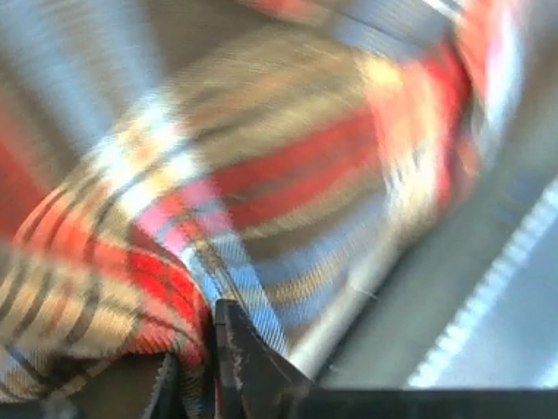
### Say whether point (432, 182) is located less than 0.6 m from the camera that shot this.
Yes

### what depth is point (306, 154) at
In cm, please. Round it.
Approx. 21 cm

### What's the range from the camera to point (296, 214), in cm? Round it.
Approx. 22 cm

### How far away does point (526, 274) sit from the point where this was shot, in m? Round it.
Approx. 0.44 m

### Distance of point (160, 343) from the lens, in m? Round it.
Approx. 0.11 m

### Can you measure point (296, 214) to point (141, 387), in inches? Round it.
Approx. 6 in

